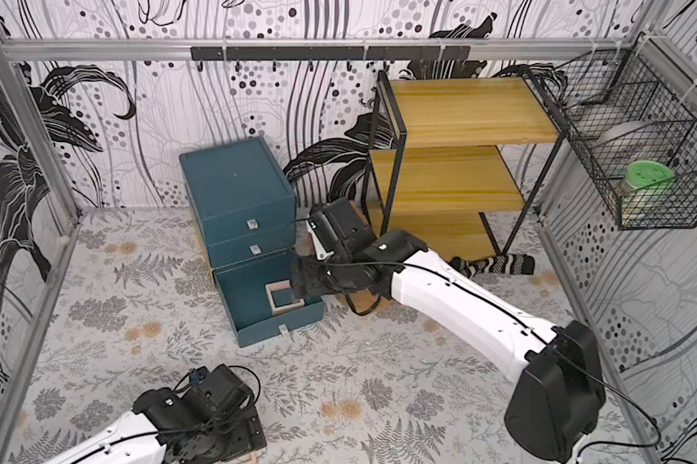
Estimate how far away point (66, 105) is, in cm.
104.9
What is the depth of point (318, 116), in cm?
108.7
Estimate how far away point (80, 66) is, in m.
0.98
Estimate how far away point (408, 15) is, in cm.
91.3
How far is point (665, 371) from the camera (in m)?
0.89
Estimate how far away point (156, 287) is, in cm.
109.2
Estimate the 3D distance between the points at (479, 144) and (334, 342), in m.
0.57
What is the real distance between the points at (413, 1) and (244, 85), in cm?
35.6
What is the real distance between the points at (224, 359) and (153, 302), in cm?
21.4
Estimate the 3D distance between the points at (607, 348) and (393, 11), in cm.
80.7
